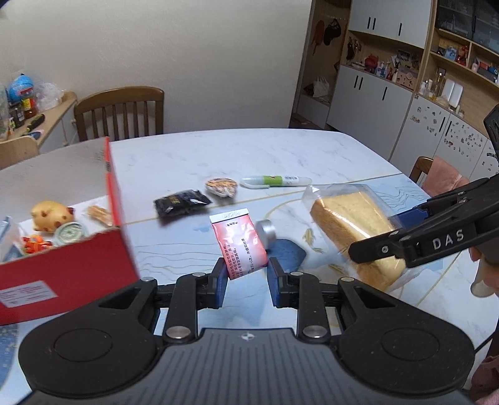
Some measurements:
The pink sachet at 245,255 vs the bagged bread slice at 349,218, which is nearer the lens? The pink sachet
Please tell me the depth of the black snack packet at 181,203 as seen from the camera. 331 millimetres
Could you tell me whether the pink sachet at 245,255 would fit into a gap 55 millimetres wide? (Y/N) Y
